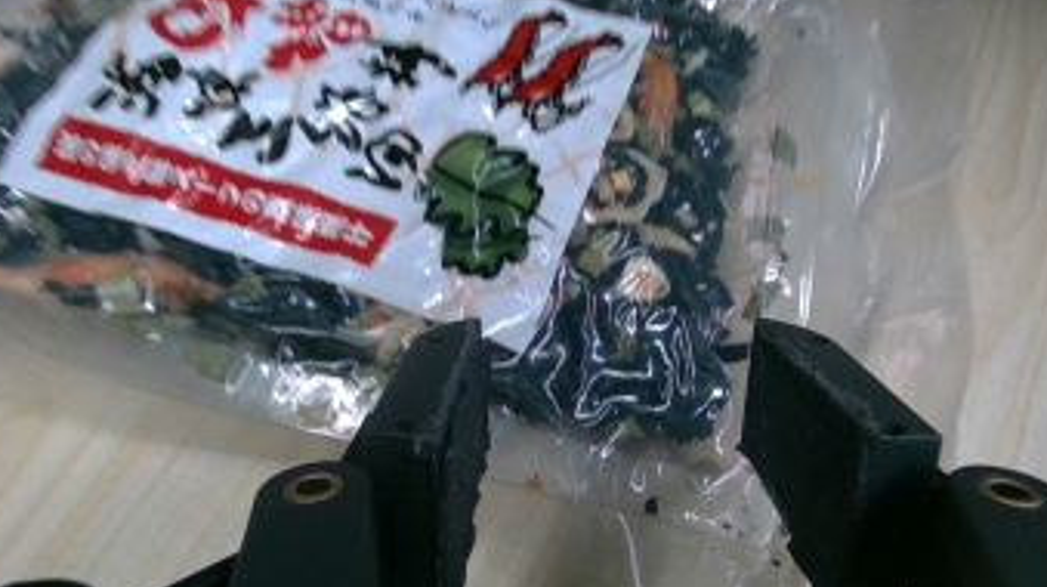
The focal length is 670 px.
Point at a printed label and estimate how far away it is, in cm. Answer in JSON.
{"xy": [338, 115], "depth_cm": 15.0}
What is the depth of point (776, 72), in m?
0.186
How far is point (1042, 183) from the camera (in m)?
0.178
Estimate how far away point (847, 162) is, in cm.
17.6
